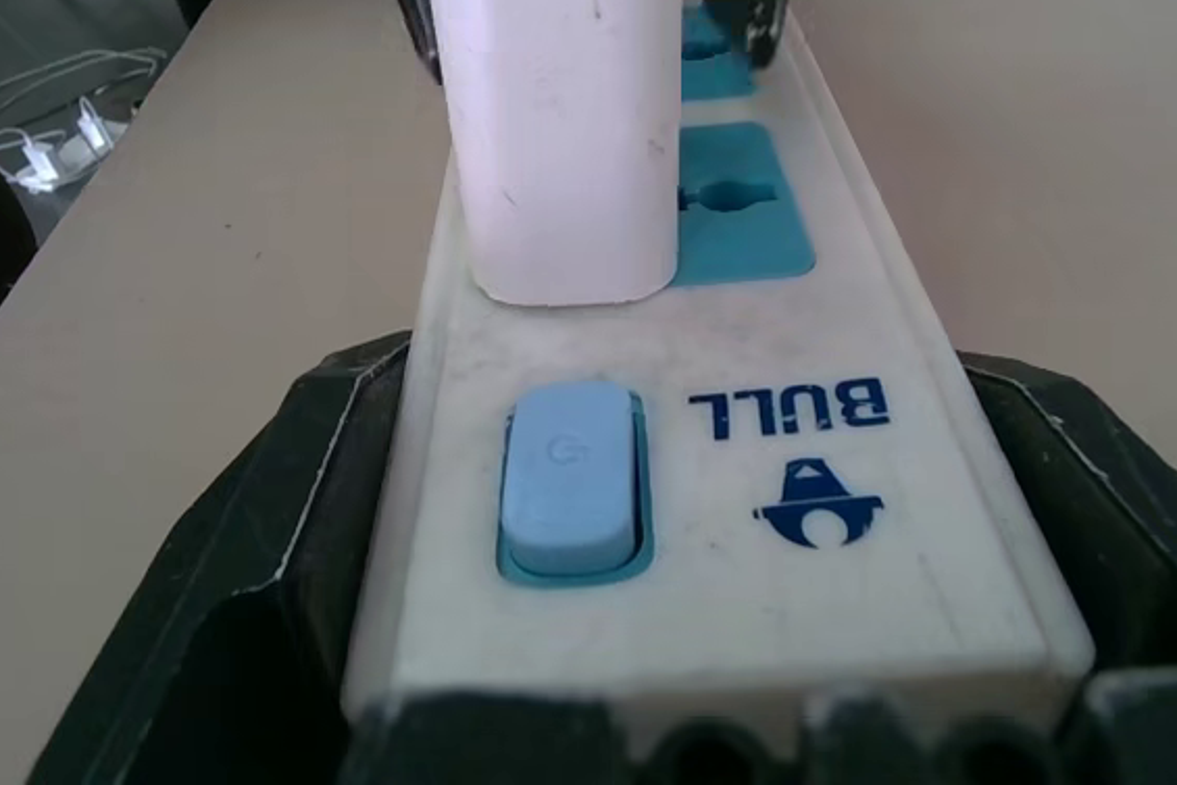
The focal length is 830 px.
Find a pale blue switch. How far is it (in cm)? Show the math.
Pixel: (569, 467)
Edges: (568, 384), (568, 575)
Apparent size = 575 - 384 = 191 px
True size ≈ 1.7 cm
Distance from the camera = focal length * true size / apparent size = 830 * 1.7 / 191 = 7.4 cm
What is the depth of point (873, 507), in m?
0.069
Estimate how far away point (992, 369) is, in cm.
8.5
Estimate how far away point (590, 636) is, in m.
0.064
